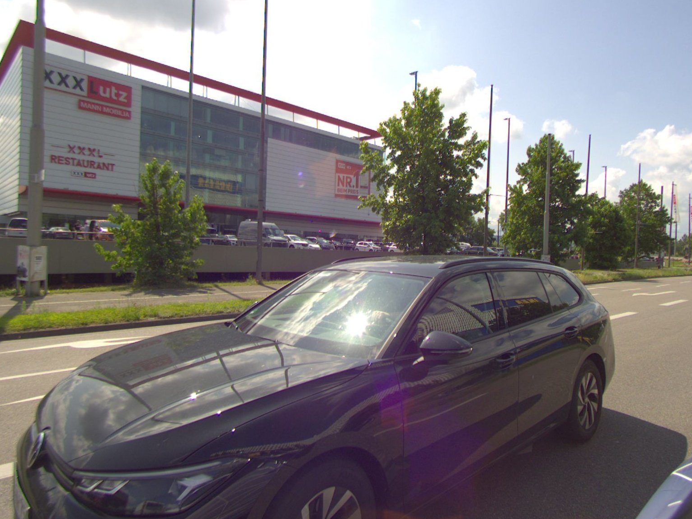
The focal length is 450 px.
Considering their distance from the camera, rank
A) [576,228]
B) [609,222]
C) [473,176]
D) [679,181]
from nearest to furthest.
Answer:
[473,176] < [576,228] < [609,222] < [679,181]

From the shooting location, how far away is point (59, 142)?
200ft

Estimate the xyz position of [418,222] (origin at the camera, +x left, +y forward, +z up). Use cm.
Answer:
(-381, 2386, 187)

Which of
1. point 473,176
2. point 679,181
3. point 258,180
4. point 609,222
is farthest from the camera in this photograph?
point 679,181

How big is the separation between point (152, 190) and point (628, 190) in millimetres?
57012

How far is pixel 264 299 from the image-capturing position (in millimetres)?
3352

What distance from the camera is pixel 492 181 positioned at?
91.3 feet

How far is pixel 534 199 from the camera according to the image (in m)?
36.1

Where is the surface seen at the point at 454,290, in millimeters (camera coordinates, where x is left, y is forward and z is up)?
(-757, 3163, -209)

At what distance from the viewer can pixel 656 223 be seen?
51.9 meters

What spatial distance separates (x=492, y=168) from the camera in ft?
91.8

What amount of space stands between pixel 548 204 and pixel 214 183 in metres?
59.6

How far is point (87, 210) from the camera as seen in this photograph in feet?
210

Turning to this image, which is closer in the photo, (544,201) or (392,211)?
(392,211)

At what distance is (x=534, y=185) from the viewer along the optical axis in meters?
35.3

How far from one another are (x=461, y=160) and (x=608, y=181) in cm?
5024

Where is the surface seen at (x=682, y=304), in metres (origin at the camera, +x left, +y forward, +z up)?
(-10.34, 14.32, -1.34)

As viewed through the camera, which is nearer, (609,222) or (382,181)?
(382,181)

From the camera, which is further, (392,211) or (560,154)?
(560,154)

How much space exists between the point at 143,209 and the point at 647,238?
5627 cm

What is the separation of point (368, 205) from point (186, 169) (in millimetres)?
10361

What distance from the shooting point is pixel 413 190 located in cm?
2384

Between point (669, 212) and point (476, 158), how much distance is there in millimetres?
39546
